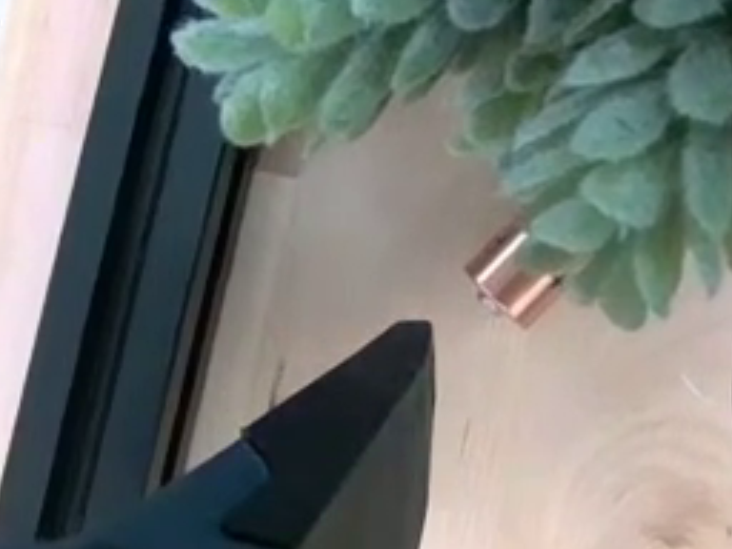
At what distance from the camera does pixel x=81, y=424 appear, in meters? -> 0.138 meters
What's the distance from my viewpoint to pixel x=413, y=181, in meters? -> 0.150 meters
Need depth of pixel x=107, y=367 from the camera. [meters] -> 0.138 meters
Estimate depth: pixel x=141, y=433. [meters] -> 0.139 meters
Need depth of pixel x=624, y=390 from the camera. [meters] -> 0.146 meters
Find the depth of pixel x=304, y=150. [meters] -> 0.152 meters
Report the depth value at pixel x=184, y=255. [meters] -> 0.137 meters
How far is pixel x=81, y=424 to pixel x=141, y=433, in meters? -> 0.008 meters
